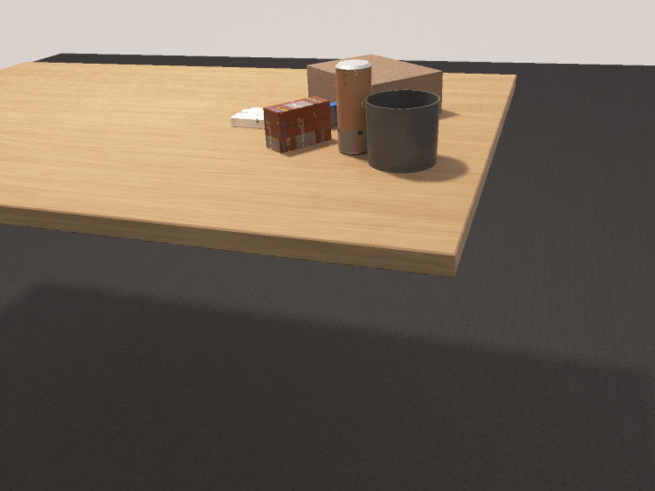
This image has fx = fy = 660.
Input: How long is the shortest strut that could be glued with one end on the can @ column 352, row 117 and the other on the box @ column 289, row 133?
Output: 0.043 m
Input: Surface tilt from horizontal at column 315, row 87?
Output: 90 degrees
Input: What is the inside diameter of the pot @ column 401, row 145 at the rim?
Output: 0.101 m
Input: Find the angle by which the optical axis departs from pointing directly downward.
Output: 63 degrees
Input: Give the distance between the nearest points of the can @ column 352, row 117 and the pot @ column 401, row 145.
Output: 0.009 m
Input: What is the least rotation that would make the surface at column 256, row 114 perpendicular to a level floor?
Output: 90 degrees
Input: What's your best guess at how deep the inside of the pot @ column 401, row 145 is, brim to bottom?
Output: 0.085 m
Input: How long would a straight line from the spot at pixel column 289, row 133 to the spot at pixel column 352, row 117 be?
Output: 0.109 m
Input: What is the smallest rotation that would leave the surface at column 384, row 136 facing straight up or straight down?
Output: 89 degrees
